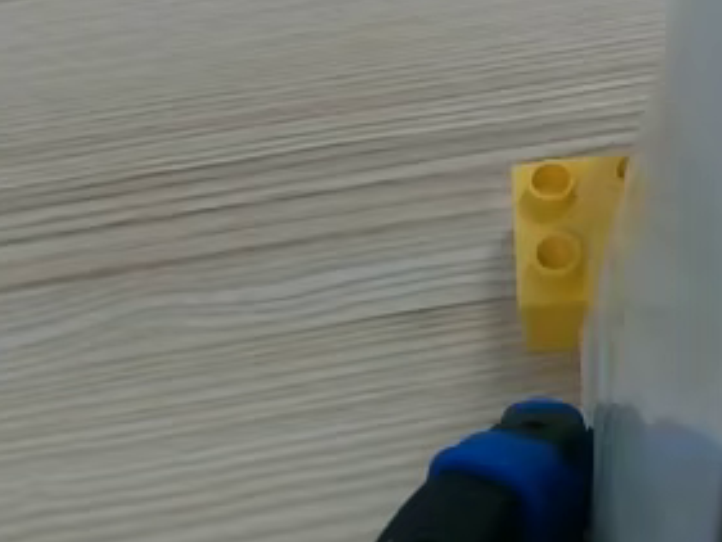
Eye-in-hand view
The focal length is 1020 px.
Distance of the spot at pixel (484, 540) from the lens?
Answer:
106 mm.
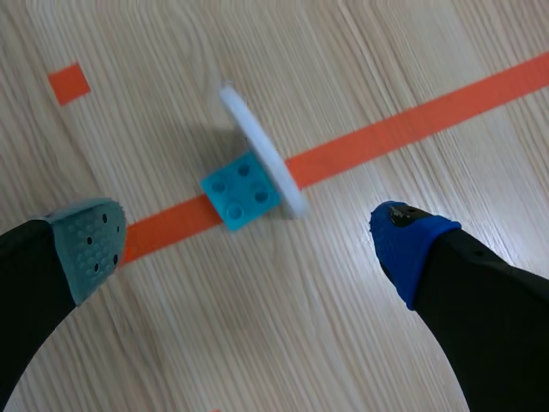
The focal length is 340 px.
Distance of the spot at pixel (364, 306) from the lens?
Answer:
201 mm.
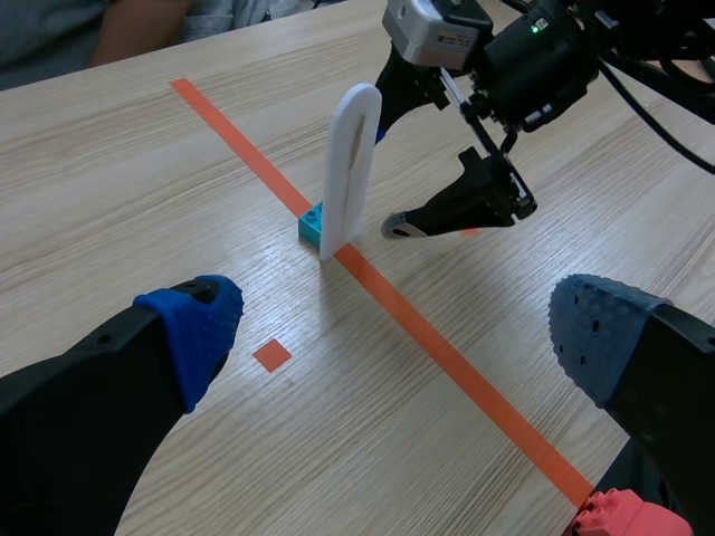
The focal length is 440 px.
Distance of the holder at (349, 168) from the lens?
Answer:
294 mm.
